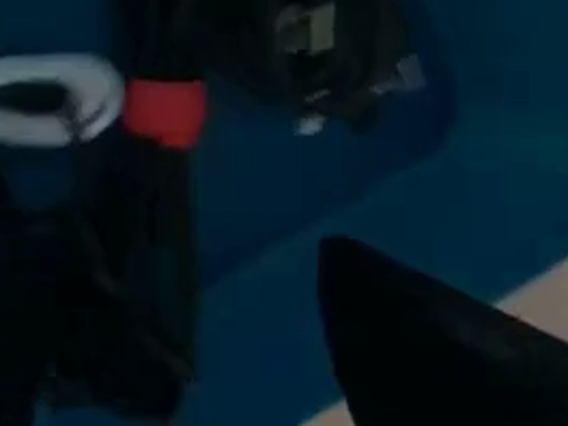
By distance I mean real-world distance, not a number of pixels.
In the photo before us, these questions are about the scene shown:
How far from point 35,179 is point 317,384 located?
0.334 feet

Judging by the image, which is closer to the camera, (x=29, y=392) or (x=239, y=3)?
(x=29, y=392)

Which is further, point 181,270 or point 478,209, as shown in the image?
point 478,209

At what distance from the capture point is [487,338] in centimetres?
7.9

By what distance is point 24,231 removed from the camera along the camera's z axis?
0.194 meters

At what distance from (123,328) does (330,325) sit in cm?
10.0

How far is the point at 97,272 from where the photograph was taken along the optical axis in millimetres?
188

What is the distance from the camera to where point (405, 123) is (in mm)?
261

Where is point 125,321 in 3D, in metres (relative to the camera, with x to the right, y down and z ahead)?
(-0.044, 0.030, 0.190)

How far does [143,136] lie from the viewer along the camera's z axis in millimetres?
195

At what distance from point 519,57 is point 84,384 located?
0.167 metres

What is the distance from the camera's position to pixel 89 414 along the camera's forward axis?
211 mm

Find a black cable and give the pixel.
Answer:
(91, 242)

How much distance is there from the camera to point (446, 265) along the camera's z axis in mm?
228

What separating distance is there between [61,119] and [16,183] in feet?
0.091

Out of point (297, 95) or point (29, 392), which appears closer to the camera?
point (29, 392)

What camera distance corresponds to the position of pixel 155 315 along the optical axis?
194mm

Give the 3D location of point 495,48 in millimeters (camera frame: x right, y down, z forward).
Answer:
(67, -54, 242)
